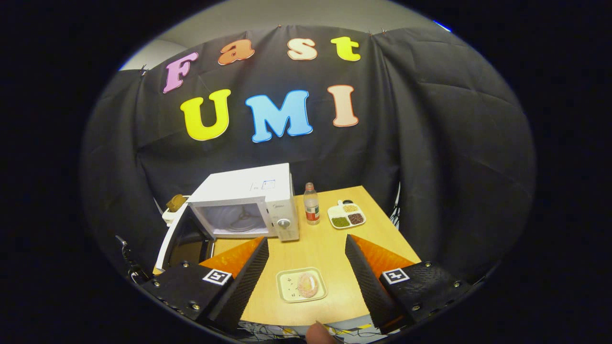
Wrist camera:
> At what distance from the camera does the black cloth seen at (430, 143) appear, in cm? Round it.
Looks like 57 cm.
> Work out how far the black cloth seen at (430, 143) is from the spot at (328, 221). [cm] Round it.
Around 68 cm.
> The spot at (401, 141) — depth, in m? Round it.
It's roughly 0.72 m from the lens.
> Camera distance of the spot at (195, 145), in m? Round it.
The depth is 0.71 m.
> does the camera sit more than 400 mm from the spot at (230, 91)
Yes.
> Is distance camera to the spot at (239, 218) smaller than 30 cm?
No.
